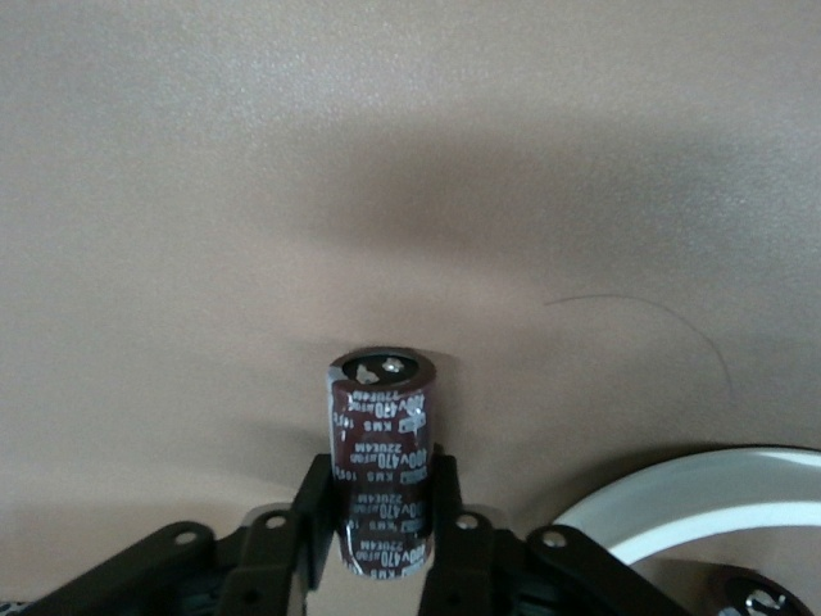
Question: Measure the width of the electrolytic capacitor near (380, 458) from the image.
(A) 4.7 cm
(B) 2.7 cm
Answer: (B)

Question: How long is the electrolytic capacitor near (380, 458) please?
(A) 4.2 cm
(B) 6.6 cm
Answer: (B)

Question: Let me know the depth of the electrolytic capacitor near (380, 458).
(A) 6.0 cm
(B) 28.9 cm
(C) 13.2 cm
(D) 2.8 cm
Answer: (C)

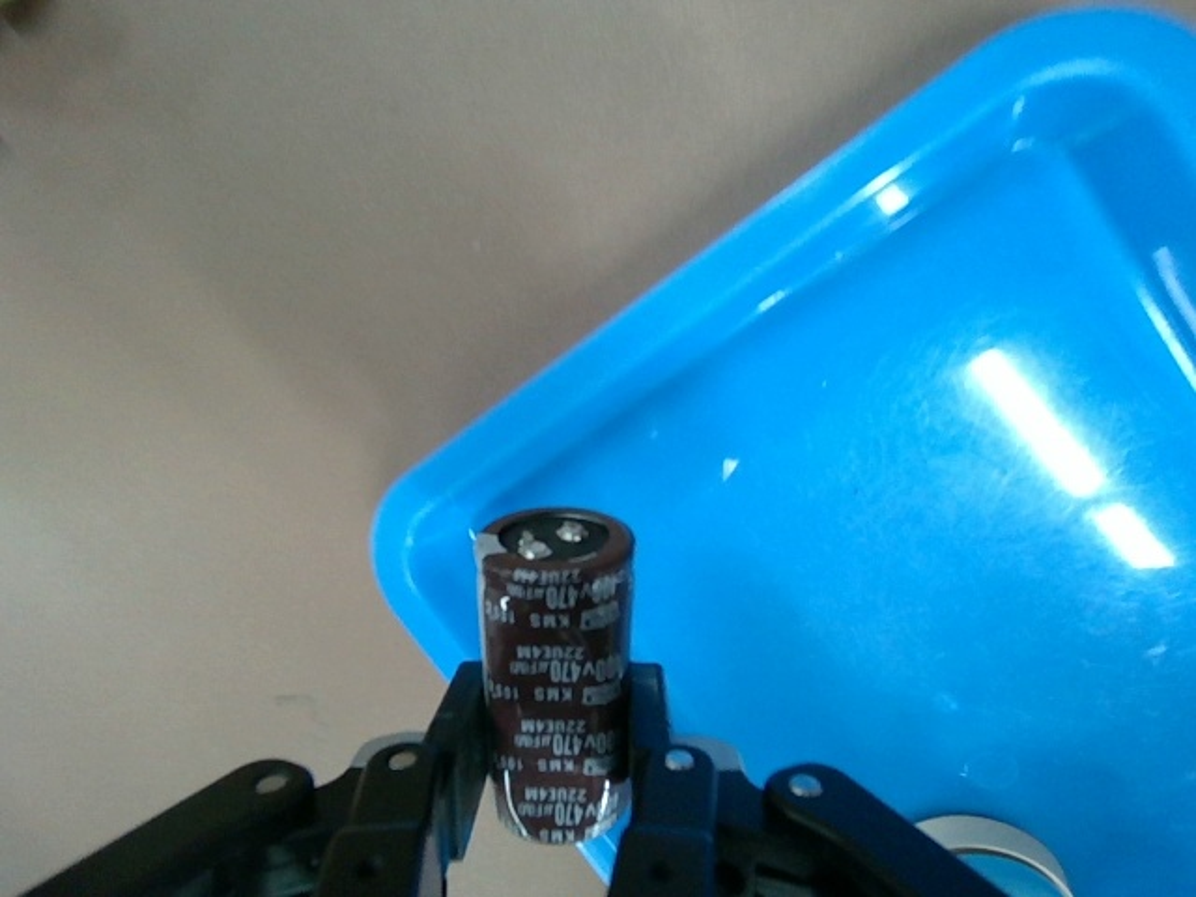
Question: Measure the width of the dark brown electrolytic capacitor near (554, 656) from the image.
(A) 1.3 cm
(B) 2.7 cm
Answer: (B)

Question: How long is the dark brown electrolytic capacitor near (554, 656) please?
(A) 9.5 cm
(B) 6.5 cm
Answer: (B)

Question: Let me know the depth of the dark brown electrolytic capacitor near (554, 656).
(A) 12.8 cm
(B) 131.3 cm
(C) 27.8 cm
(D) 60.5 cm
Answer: (A)

